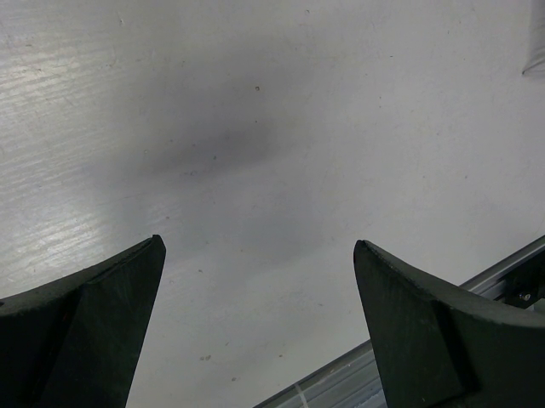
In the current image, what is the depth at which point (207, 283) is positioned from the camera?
264 mm

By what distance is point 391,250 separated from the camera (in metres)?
0.334

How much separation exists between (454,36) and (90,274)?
0.332m

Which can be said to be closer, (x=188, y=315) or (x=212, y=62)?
(x=212, y=62)

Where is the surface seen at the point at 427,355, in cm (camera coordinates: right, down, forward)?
(3.8, 3.7, 8.1)

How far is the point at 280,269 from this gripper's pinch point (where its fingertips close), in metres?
0.144

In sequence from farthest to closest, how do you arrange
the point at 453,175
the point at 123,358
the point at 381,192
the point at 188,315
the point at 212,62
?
1. the point at 453,175
2. the point at 381,192
3. the point at 188,315
4. the point at 212,62
5. the point at 123,358

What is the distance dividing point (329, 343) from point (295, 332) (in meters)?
0.046

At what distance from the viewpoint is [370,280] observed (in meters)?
0.127

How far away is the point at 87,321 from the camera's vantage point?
0.088 meters

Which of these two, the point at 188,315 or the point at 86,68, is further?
the point at 188,315

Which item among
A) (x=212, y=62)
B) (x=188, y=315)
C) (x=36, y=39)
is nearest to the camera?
(x=36, y=39)

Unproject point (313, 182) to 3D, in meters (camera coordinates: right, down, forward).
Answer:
(0.035, -0.020, 0.275)

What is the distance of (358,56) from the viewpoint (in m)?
0.258

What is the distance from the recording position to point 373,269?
0.405ft

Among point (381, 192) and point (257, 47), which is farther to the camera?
point (381, 192)

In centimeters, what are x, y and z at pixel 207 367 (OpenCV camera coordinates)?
(-5.6, 14.1, 28.8)

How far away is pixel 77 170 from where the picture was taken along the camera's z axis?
206 mm

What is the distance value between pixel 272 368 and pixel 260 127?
22.6 centimetres

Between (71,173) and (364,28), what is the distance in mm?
232

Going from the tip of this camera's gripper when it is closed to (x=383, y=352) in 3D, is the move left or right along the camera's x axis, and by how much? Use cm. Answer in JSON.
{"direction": "right", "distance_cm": 4.4}

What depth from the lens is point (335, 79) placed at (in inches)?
10.09

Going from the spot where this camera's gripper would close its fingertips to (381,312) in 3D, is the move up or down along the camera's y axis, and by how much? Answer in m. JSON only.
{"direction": "down", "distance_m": 0.019}

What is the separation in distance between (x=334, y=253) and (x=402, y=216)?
0.081 meters

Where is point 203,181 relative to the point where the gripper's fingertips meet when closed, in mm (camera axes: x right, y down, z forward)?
(-42, -35, 90)

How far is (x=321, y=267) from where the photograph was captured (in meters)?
0.305

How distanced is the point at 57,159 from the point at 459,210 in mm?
370
